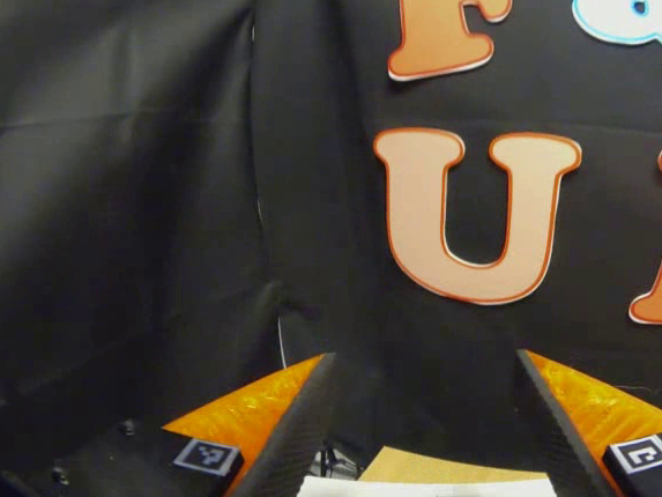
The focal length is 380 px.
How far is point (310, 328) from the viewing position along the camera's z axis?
88.8 cm

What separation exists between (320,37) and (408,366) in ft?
2.678

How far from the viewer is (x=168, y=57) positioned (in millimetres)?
568

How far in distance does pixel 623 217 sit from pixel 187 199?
72.6 centimetres

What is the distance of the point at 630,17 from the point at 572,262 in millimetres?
432

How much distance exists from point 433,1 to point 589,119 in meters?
0.361

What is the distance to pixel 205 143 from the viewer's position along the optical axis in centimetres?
68.4

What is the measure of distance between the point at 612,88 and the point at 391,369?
0.732 metres

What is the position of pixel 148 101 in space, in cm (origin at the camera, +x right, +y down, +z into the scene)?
(-34.1, -27.3, 55.2)

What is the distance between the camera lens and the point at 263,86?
760 millimetres

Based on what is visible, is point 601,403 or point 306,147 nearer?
point 601,403

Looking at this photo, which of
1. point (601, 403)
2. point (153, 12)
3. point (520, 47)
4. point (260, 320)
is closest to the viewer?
point (601, 403)

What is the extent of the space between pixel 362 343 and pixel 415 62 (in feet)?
2.220

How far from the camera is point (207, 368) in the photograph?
0.719m

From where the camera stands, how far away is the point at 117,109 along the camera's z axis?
49.9cm

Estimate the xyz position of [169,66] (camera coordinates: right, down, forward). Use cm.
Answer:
(-33.0, -36.4, 57.5)

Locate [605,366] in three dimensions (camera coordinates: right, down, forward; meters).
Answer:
(0.419, 0.237, 0.445)

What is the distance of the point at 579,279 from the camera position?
449 millimetres

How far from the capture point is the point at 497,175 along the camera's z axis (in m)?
0.499

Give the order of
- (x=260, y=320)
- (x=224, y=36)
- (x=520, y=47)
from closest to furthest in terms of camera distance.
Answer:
(x=520, y=47), (x=224, y=36), (x=260, y=320)

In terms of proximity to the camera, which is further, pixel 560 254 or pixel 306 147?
pixel 306 147

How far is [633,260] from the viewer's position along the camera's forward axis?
1.267ft
